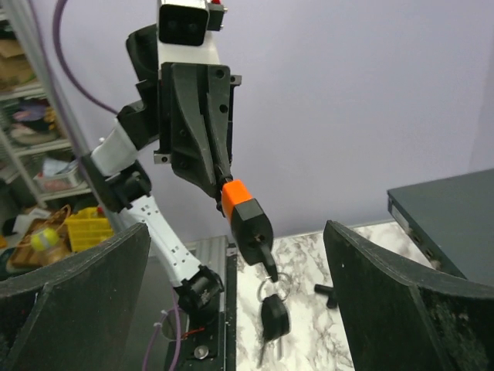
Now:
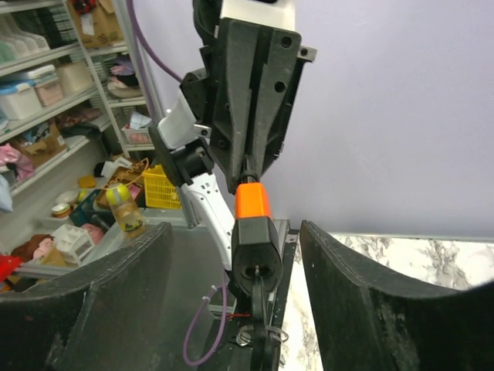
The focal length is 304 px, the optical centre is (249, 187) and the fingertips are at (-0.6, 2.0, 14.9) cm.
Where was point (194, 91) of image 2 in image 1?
[133, 122]
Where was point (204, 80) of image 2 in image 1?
[142, 112]
